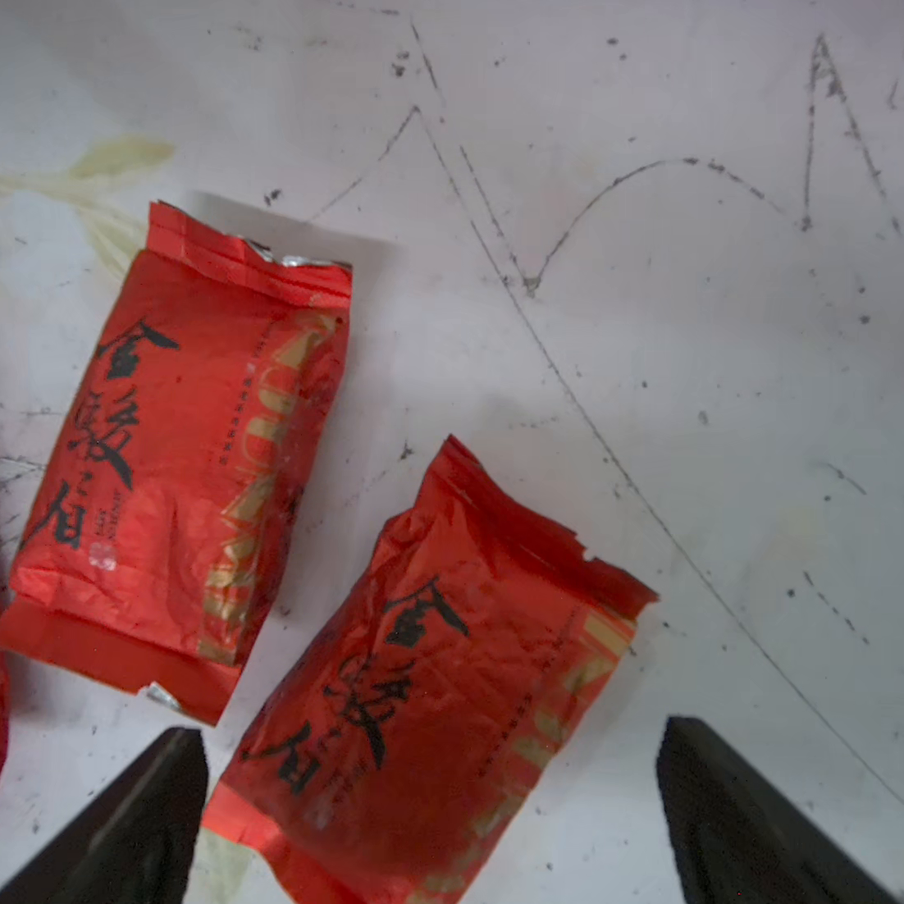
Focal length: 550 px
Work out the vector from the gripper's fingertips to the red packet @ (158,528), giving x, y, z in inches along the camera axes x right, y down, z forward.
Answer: (-2.2, -1.3, 0.7)
